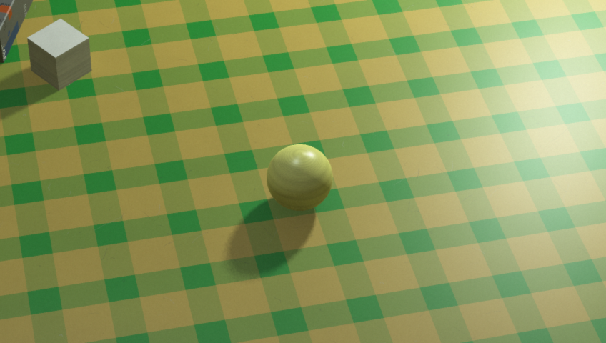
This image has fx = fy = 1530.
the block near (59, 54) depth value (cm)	98
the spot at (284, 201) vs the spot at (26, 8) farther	spot at (26, 8)
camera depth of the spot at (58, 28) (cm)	100
